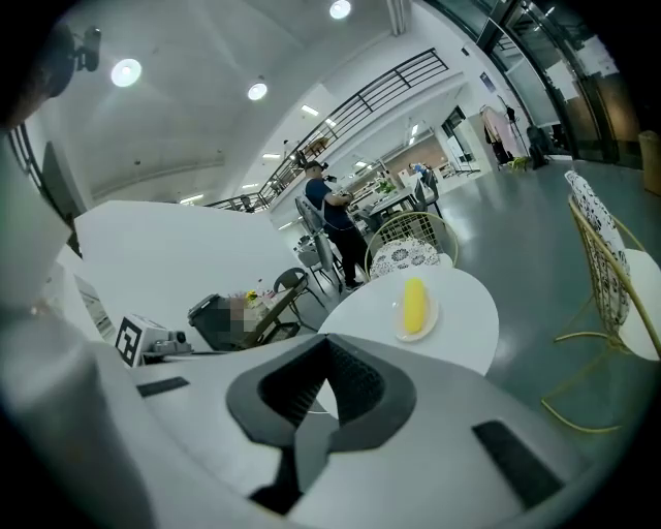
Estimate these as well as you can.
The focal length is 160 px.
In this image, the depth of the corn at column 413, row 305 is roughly thirty-two centimetres.
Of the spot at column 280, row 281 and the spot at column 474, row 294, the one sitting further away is the spot at column 280, row 281.
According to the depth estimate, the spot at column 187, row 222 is two hundred five centimetres from the camera.
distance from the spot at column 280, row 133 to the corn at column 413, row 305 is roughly five hundred sixty-three centimetres
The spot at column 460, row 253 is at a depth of one hundred forty-seven centimetres.
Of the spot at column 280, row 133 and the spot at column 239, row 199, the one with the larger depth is the spot at column 239, row 199.
